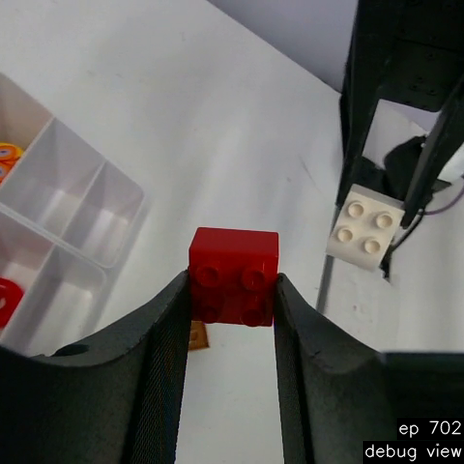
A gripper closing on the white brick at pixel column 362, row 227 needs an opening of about 3.1cm.
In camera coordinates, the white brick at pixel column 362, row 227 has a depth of 20.8cm.
